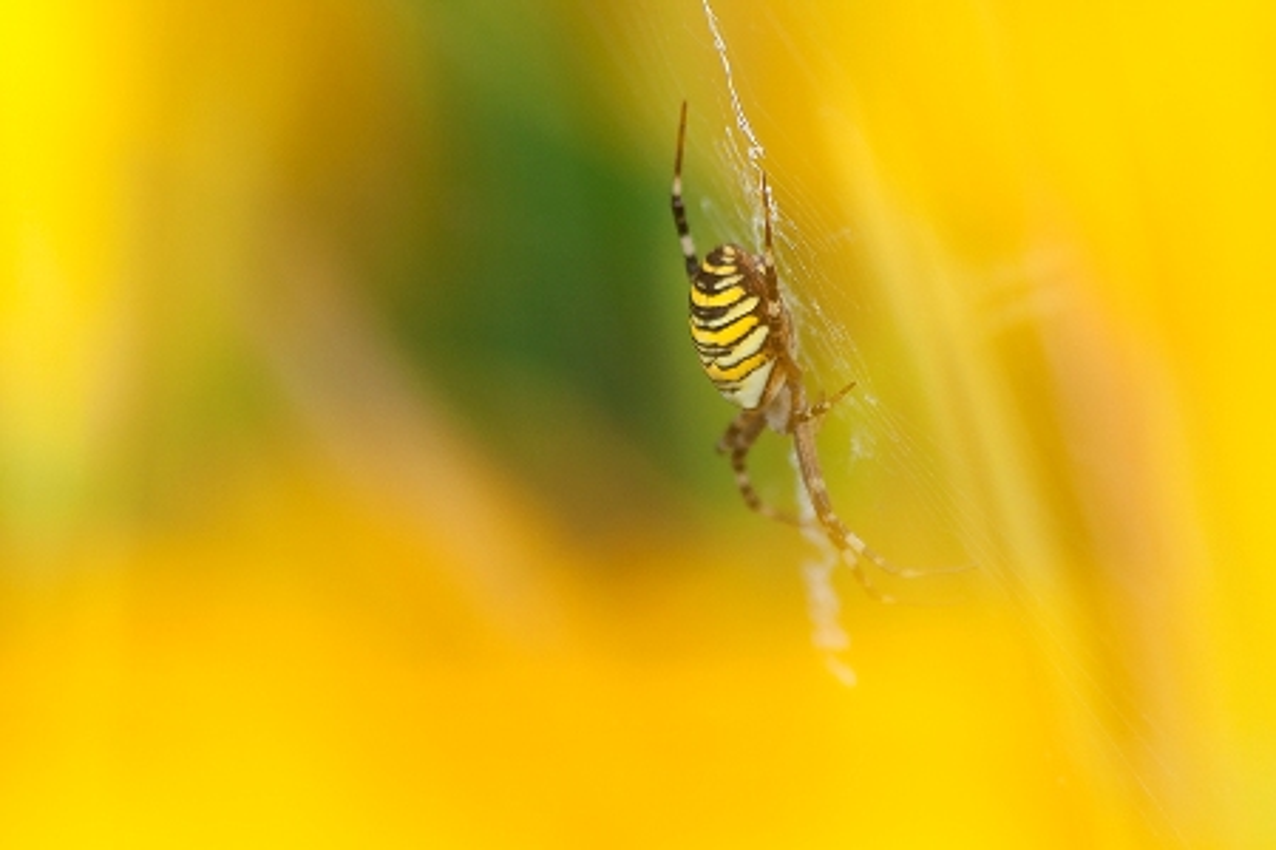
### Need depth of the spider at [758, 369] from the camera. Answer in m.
The depth is 0.125 m.

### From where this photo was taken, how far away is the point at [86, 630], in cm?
That's 13.0 cm.

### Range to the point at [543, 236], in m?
About 0.135 m from the camera.

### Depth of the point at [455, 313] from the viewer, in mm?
Roughly 136 mm from the viewpoint.

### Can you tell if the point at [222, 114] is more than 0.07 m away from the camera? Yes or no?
Yes.

